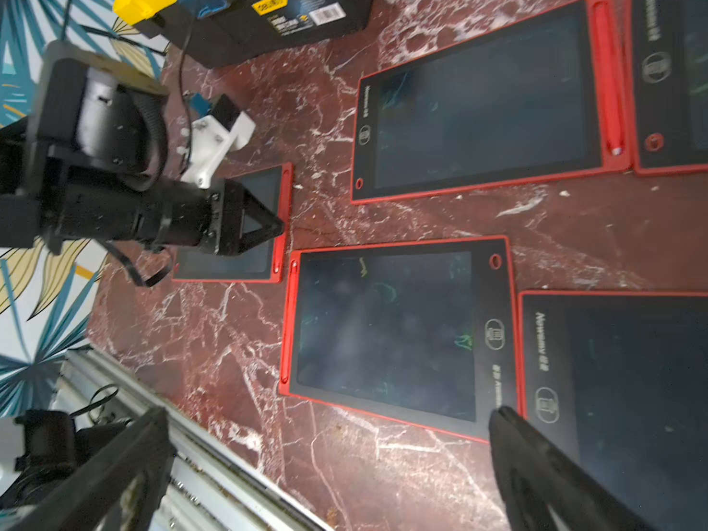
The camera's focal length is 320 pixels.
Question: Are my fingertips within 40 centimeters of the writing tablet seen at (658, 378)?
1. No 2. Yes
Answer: 2. Yes

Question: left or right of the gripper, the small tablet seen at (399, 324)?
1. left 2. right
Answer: 2. right

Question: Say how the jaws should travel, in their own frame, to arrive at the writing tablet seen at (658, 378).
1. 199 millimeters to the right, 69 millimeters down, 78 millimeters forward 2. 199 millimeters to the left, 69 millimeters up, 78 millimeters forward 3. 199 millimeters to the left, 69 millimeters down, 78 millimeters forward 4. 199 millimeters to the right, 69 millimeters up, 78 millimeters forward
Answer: 1. 199 millimeters to the right, 69 millimeters down, 78 millimeters forward

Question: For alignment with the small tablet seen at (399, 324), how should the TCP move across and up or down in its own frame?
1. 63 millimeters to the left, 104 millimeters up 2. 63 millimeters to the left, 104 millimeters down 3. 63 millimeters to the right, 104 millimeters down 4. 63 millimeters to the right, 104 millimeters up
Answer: 3. 63 millimeters to the right, 104 millimeters down

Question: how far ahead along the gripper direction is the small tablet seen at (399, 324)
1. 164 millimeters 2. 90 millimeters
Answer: 1. 164 millimeters

